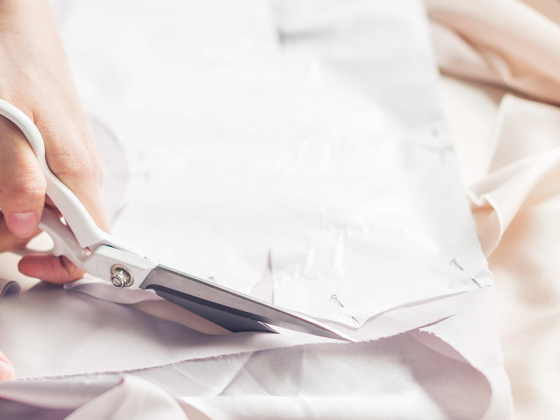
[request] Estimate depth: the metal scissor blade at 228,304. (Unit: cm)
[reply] It's roughly 44.4 centimeters from the lens.
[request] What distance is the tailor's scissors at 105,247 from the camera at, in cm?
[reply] I'd estimate 45.6 centimeters.
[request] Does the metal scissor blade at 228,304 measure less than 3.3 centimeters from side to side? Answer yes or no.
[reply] Yes
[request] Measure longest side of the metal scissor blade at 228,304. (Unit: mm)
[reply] It measures roughly 101 millimeters.
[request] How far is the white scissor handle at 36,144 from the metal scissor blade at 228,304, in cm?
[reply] About 12.1 centimeters.
